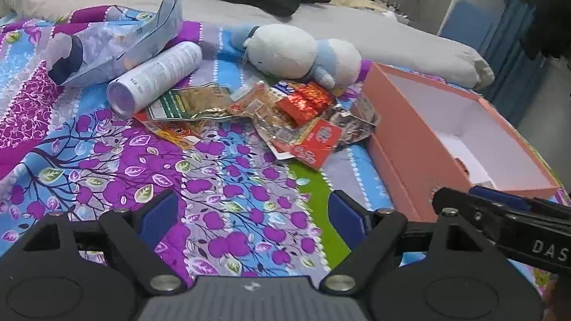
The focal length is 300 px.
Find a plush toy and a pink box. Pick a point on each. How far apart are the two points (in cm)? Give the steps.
Plush toy: pixel (284, 51), depth ≈ 51.8 cm
Pink box: pixel (407, 142), depth ≈ 37.2 cm
Gap across the image ≈ 22.2 cm
Depth gap = 51.8 − 37.2 = 14.6 cm
Total distance = √(gap across the image² + depth gap²) = √(22.2² + 14.6²) = 26.6 cm
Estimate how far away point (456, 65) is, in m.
0.916
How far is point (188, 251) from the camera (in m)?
0.255
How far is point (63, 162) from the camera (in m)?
0.284
